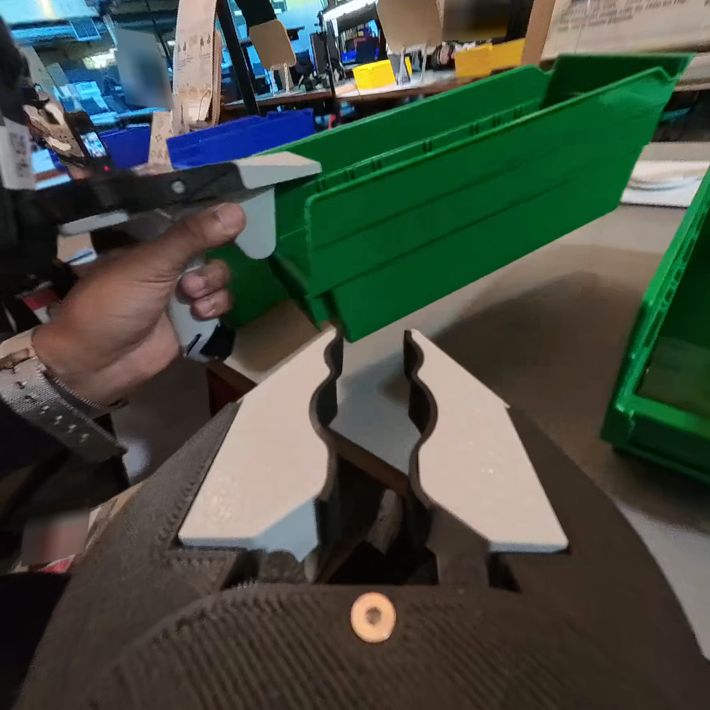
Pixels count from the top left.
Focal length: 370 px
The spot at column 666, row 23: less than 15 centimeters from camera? No.
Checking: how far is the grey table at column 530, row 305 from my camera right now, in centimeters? 33 centimeters.
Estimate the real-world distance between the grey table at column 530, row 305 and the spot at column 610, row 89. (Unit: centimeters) 16 centimeters.
